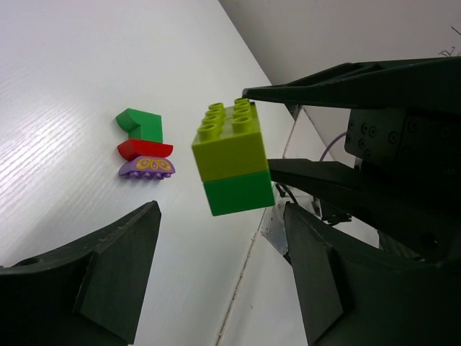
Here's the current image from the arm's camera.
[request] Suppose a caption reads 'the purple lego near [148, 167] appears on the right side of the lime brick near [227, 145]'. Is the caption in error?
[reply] yes
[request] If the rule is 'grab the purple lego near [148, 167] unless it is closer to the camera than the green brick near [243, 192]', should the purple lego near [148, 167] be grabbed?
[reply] yes
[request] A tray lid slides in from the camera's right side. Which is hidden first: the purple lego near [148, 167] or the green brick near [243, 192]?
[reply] the green brick
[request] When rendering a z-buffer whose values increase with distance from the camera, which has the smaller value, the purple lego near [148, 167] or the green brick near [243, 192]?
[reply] the green brick
